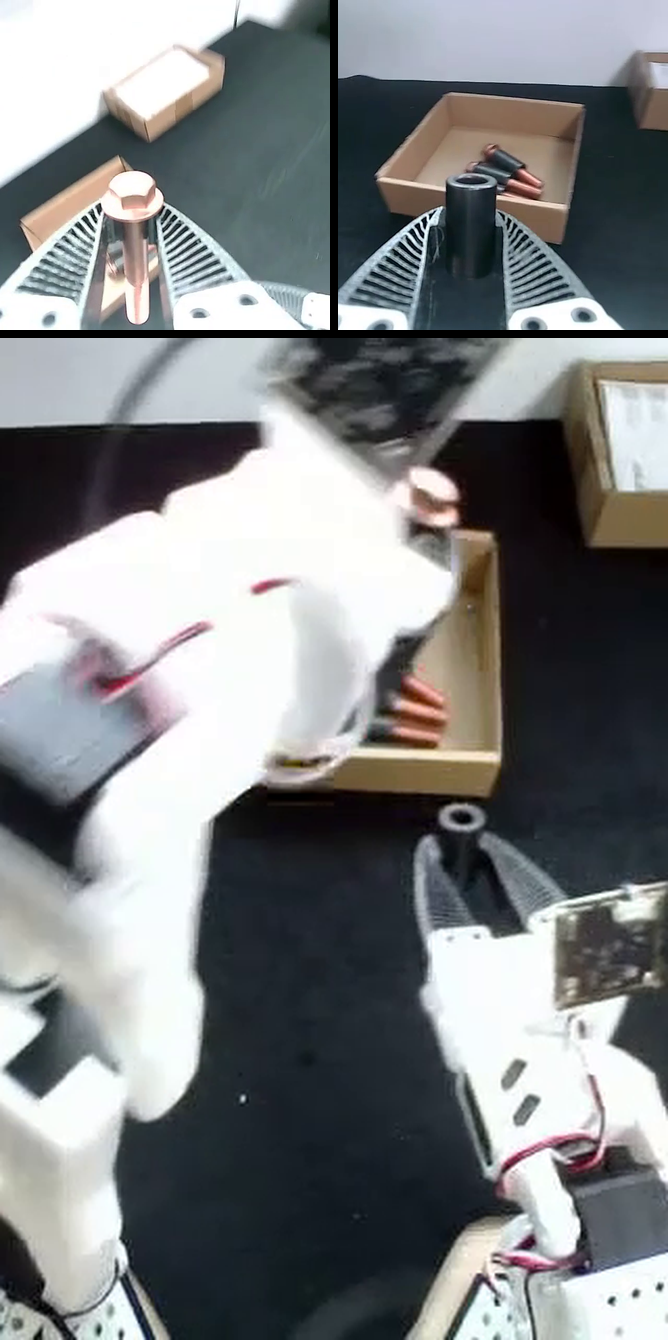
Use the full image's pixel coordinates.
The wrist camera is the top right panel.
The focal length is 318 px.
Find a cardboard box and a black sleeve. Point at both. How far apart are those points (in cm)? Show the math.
Cardboard box: pixel (399, 169), depth ≈ 31.5 cm
Black sleeve: pixel (471, 224), depth ≈ 11.5 cm
Offset across the image ≈ 7.6 cm
Depth offset = 31.5 - 11.5 = 20.0 cm
Distance = √(offset across the image² + depth offset²) = √(7.6² + 20.0²) = 21.4 cm
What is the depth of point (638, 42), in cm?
44.1
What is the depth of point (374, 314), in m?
0.074
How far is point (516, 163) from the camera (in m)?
0.321
